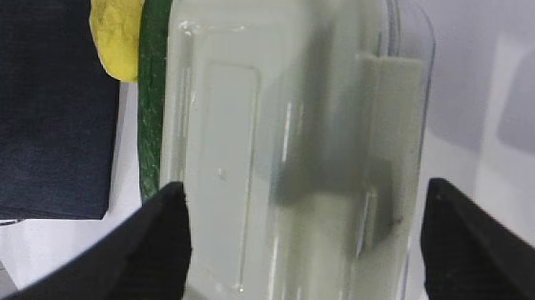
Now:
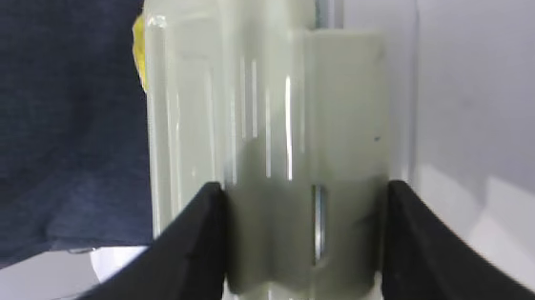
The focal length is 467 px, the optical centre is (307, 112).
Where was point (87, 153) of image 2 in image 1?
[28, 120]
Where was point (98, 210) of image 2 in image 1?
[34, 179]
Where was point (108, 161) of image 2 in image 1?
[49, 130]
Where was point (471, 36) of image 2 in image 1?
[430, 37]
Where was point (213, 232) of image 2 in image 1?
on the gripper
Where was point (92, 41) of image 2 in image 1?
[42, 6]
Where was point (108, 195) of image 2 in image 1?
[45, 165]
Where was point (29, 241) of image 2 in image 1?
out of view
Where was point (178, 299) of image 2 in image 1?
on the gripper
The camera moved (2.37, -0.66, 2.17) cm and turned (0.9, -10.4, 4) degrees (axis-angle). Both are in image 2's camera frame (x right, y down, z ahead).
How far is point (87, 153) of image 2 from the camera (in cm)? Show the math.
Same point in image 1: (28, 120)
Lens distortion: small
Without the rotation = (28, 120) rotated by (-0.9, 10.4, -4) degrees = (134, 141)
Disparity in x = 134 - 87 = 47 px
Pixels from centre = 134 - 307 = -173 px
Depth = (focal length * move right - pixels from centre * move ahead) / disparity = (467 * 2.37 - (-173) * 2.17) / 47 = (1106.79 - (-375.41)) / 47 = 1482.2 / 47 = 31.5 cm
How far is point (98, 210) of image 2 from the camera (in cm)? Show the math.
Same point in image 1: (34, 179)
Lens distortion: small
Without the rotation = (34, 179) rotated by (-0.9, 10.4, -4) degrees = (142, 195)
Disparity in x = 142 - 98 = 44 px
Pixels from centre = 142 - 307 = -165 px
Depth = (focal length * move right - pixels from centre * move ahead) / disparity = (467 * 2.37 - (-165) * 2.17) / 44 = (1106.79 - (-358.05)) / 44 = 1464.84 / 44 = 33.3 cm
